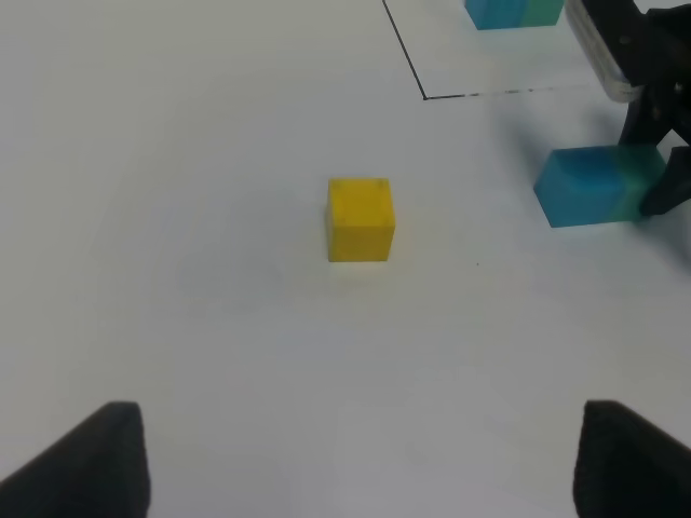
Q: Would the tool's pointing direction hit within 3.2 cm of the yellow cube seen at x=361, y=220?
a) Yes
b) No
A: b
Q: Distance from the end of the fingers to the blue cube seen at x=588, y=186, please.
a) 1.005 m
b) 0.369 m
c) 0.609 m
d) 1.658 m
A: b
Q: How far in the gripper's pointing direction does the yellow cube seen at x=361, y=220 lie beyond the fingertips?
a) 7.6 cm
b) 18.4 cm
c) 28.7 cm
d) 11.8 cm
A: c
